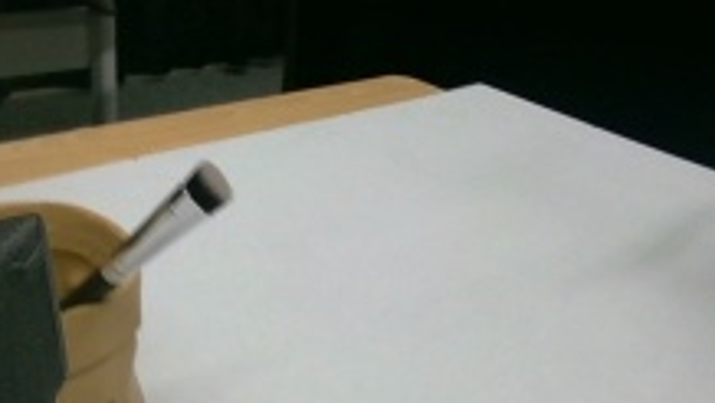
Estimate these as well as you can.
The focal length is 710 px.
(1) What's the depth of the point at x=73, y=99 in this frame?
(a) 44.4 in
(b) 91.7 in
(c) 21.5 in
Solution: b
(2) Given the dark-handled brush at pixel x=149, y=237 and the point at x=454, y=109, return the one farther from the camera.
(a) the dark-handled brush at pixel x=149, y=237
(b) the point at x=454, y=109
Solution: b
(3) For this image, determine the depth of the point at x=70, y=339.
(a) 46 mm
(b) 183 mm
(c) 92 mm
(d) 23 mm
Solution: b
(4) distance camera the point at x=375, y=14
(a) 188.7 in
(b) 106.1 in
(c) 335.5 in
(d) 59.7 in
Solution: d
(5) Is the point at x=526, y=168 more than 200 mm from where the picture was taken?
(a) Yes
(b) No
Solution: a
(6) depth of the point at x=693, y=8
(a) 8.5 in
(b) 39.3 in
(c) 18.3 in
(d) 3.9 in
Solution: b
